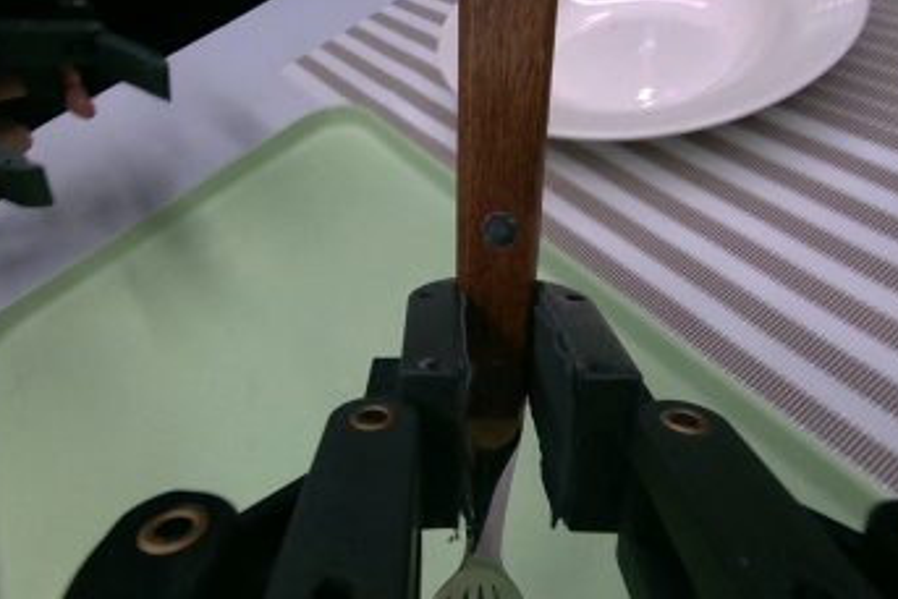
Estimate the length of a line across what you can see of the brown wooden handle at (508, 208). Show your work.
Physical span ~ 1.2 cm
Opposite edges: (460, 208), (541, 209)
Apparent span = sqrt((541 - 460)**2 + (209 - 208)**2) = 81 px
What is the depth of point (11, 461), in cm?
26.4
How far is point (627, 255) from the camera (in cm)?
25.1
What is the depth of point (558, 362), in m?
0.077
